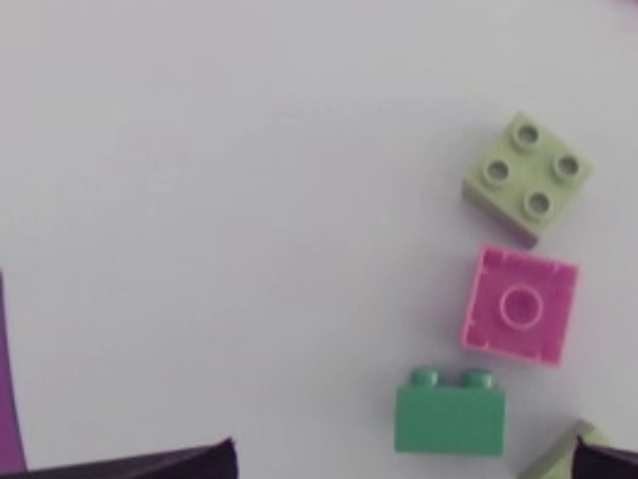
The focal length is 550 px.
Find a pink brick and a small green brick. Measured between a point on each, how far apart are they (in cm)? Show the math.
Pink brick: pixel (525, 284), depth ≈ 16.5 cm
Small green brick: pixel (530, 172), depth ≈ 16.5 cm
Difference in the image plane ≈ 3.5 cm
Depth difference = 16.5 - 16.5 = 0.0 cm
Straight-line distance = sqrt(difference in the image plane^2 + depth difference^2) = sqrt(3.5^2 + 0.0^2) = 3.5 cm
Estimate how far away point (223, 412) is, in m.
0.19
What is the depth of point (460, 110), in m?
0.19
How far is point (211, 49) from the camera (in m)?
0.20
